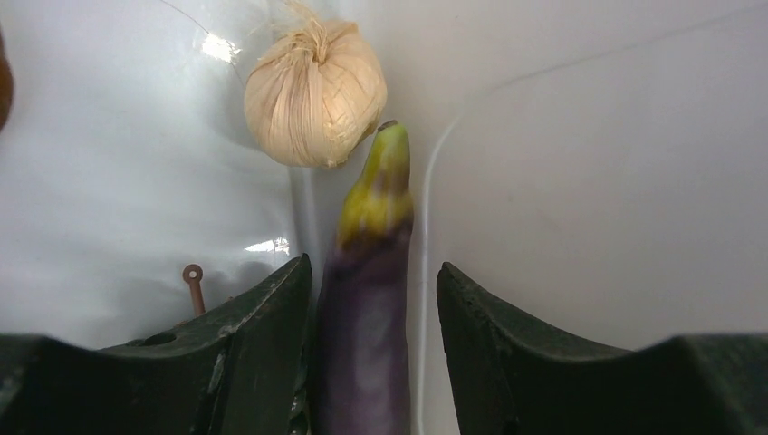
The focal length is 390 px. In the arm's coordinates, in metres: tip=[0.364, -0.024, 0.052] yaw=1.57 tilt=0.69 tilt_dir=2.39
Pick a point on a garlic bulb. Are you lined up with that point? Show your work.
Garlic bulb: at (315, 86)
Where the gripper would land if lowered vertically: (371, 270)
Offset right in the picture ~ -0.019 m
Offset up in the picture ~ 0.067 m
Picture right, in the arm's axes = (cos(yaw), sin(yaw)) = (cos(1.57), sin(1.57)) = (0.001, 1.000)
Picture up, in the arm's axes = (-sin(yaw), cos(yaw)) = (-1.000, 0.001)
Move = offset right * picture right + offset up * picture up = -0.019 * (0.001, 1.000) + 0.067 * (-1.000, 0.001) = (-0.067, -0.019) m
Target = tip + move = (0.364, -0.024) + (-0.067, -0.019) = (0.297, -0.043) m
Distance to move = sqrt((-0.067)**2 + (-0.019)**2) = 0.070 m
Lined up (within 0.02 m)? 0.070 >= 0.02, so no
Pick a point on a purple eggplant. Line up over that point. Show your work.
Purple eggplant: at (359, 376)
Where the gripper would land if lowered vertically: (371, 270)
Offset right in the picture ~ -0.008 m
Offset up in the picture ~ -0.047 m
Picture right, in the arm's axes = (cos(yaw), sin(yaw)) = (cos(1.57), sin(1.57)) = (0.001, 1.000)
Picture up, in the arm's axes = (-sin(yaw), cos(yaw)) = (-1.000, 0.001)
Move = offset right * picture right + offset up * picture up = -0.008 * (0.001, 1.000) + (-0.047) * (-1.000, 0.001) = (0.047, -0.008) m
Target = tip + move = (0.364, -0.024) + (0.047, -0.008) = (0.411, -0.032) m
Distance to move = sqrt(0.047**2 + (-0.008)**2) = 0.048 m
Lined up to begin with (within 0.02 m)? 0.048 >= 0.02, so no
